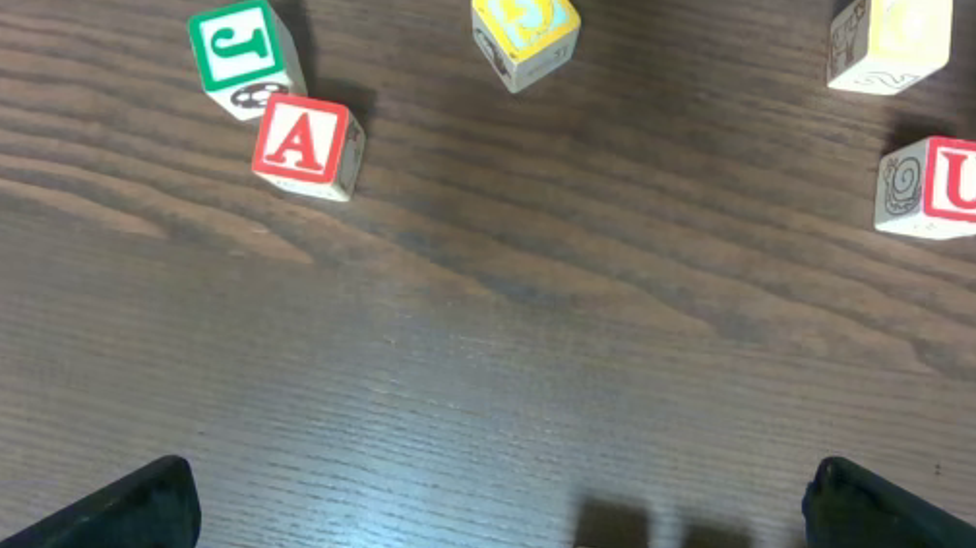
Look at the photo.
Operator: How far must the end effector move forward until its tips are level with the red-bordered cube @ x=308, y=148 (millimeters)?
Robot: 148 mm
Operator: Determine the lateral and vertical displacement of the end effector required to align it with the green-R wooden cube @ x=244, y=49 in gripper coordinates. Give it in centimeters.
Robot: Left 9.1 cm, up 4.5 cm
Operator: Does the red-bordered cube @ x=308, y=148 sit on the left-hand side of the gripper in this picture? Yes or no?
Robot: Yes
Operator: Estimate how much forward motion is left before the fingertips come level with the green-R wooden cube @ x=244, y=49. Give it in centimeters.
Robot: 16.7 cm
